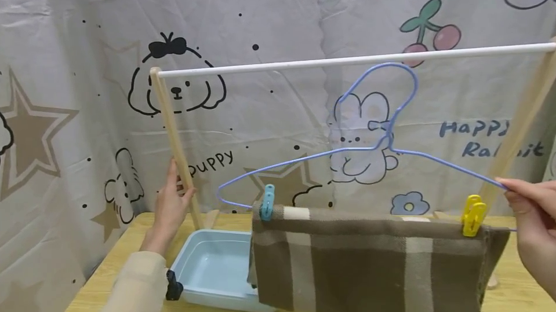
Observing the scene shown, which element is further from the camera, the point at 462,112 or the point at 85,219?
the point at 462,112

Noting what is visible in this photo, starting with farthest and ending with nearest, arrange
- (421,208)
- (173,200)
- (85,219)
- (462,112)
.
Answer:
(421,208) > (462,112) > (85,219) > (173,200)

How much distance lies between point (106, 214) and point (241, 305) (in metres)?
0.412

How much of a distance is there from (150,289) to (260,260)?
16.5 cm

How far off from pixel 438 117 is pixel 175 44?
598mm

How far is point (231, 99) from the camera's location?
25.59 inches

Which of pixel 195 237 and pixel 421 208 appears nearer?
pixel 195 237

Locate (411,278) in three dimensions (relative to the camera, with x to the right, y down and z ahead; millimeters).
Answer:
(164, 170, 372)

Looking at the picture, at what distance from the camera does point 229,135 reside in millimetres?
687

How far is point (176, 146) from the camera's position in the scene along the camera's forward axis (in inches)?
21.54

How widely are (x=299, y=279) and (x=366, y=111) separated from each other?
1.435 ft

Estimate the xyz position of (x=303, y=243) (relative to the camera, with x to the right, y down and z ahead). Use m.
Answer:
(0.033, 0.130, 0.384)

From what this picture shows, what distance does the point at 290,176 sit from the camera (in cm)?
73.4

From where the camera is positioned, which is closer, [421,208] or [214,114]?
[214,114]

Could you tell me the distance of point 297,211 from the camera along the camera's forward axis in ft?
1.241

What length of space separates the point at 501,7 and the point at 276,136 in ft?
1.598

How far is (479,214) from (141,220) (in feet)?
2.495

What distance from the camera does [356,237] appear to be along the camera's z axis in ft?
1.207

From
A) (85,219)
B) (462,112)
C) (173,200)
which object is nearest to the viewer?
(173,200)

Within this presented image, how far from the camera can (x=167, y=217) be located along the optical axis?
0.504 metres

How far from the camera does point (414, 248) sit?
0.363 metres

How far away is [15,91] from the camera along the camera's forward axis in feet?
1.457

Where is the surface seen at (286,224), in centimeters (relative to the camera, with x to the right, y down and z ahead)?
(1.0, 10.2, 37.9)
